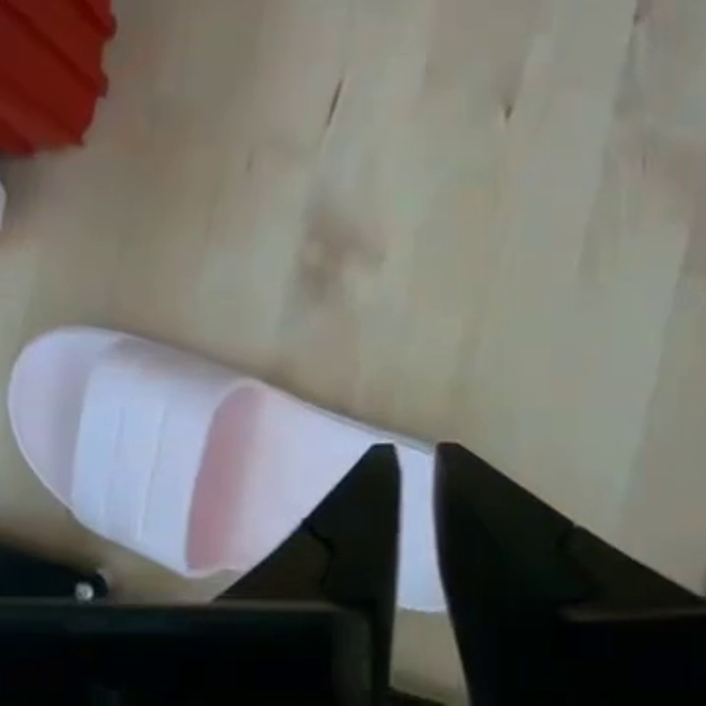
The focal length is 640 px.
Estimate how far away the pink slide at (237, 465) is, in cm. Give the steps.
Physical span ≈ 9.5 cm
Endpoints: (195, 575), (268, 386)
Apparent span = √((268 − 195)² + (575 − 386)²) = 203 px
Distance from the camera = focal length × physical span / apparent span = 640 × 9.5 / 203 = 30.0 cm
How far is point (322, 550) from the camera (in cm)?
6.5
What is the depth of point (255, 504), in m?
0.324
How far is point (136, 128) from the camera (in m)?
0.337
